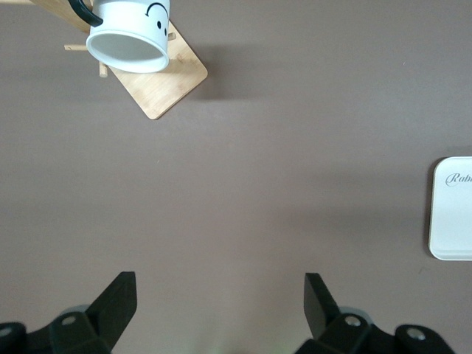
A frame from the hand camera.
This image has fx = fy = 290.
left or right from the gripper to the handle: left
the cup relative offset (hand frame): left 12.3 centimeters, up 21.3 centimeters and forward 19.4 centimeters
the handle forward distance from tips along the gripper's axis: 16.0 centimeters
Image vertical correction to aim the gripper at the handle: up
